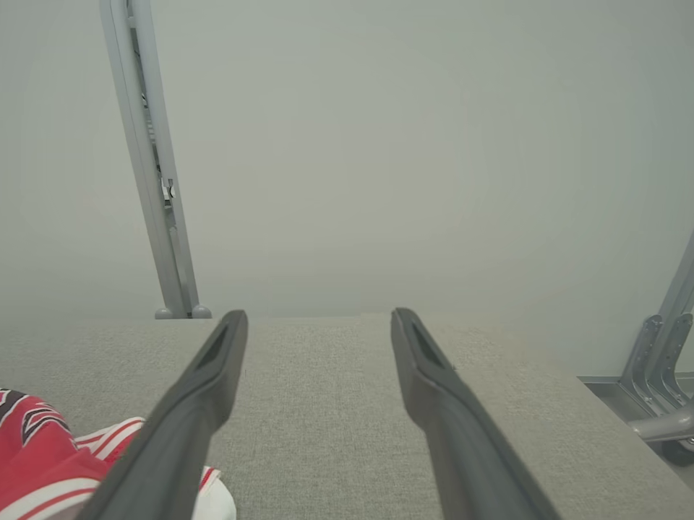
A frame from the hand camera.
Of pixel (528, 334) and pixel (643, 35), the lower depth value goes to pixel (643, 35).
Of pixel (178, 118) and pixel (478, 250), nearest the camera position is pixel (178, 118).
Judging by eye, pixel (31, 32) is five hundred thirty-seven millimetres from the camera.
Between pixel (478, 250) and pixel (143, 129), the distance is six hundred fifty millimetres.
The estimated depth of pixel (437, 221) from the camera is six hundred ninety millimetres.
The picture puts pixel (143, 129) at a depth of six hundred eleven millimetres.
From pixel (528, 334) to pixel (643, 35) it is five hundred forty-six millimetres.
